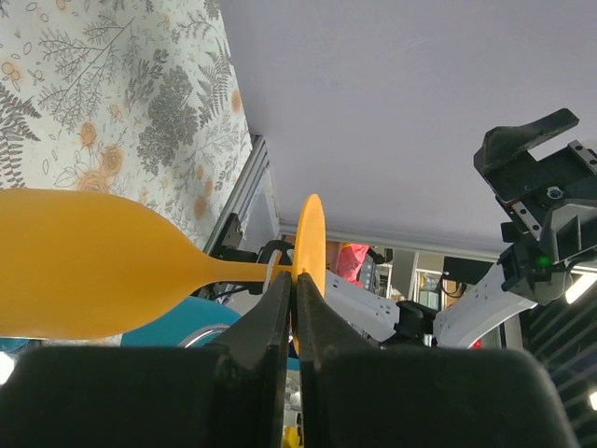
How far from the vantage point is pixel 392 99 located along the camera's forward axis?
67.3cm

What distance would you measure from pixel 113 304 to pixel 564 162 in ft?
1.37

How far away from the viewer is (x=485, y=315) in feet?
1.75

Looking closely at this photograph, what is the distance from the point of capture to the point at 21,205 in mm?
168

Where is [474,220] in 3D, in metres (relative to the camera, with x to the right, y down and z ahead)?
(0.415, -0.020, 0.865)

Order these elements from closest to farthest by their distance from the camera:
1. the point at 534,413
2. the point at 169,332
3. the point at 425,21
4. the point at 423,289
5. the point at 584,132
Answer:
1. the point at 534,413
2. the point at 169,332
3. the point at 425,21
4. the point at 584,132
5. the point at 423,289

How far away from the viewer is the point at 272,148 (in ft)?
2.73

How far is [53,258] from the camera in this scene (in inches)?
6.10

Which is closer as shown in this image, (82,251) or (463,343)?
(82,251)

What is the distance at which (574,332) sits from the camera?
3537 mm

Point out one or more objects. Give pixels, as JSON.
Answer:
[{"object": "orange plastic wine glass", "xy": [84, 266]}]

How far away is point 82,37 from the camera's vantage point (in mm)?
324

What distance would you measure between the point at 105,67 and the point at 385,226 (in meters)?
0.74

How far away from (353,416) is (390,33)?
2.174 ft

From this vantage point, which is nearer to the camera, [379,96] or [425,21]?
[425,21]

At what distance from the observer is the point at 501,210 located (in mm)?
819

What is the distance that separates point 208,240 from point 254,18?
0.39m

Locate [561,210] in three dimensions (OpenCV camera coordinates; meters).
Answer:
(0.206, -0.015, 0.284)
